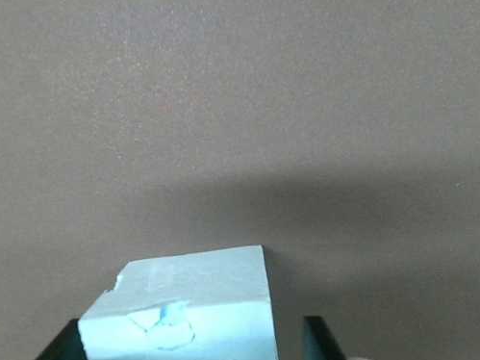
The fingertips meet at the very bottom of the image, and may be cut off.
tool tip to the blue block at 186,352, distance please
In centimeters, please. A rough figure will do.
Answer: 5 centimetres
